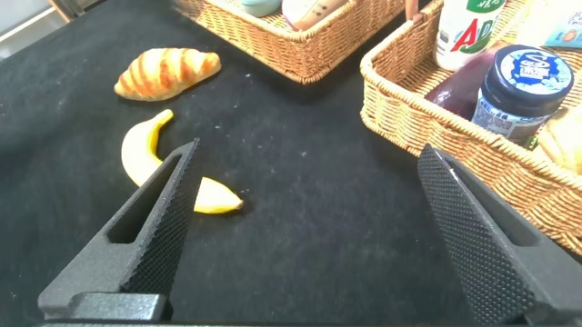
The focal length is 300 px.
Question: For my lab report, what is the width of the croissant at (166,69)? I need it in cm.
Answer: ~7 centimeters

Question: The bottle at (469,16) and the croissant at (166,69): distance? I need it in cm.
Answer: ~35 centimeters

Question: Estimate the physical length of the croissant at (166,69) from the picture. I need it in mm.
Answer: ~124 millimeters

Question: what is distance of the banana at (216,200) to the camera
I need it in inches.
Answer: ~11 inches

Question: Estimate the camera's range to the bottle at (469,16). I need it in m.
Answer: ~0.27 meters

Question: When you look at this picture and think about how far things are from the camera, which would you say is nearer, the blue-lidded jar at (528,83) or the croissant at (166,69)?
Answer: the blue-lidded jar

